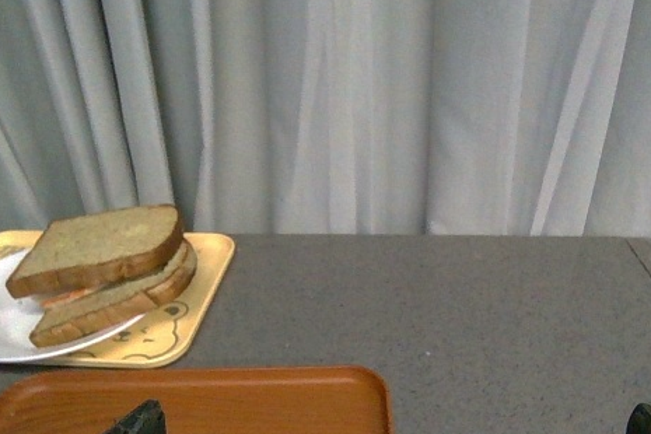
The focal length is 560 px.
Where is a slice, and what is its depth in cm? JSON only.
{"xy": [133, 297], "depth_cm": 46.1}
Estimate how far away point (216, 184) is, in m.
0.657
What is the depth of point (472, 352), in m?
0.488
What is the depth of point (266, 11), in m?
0.542
